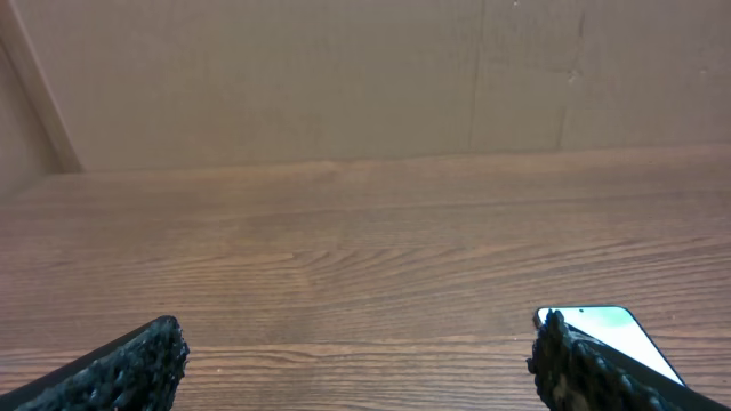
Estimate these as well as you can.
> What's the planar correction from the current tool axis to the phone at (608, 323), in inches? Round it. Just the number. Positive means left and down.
[-8, 5]
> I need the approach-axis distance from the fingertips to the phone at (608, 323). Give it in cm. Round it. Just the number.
15
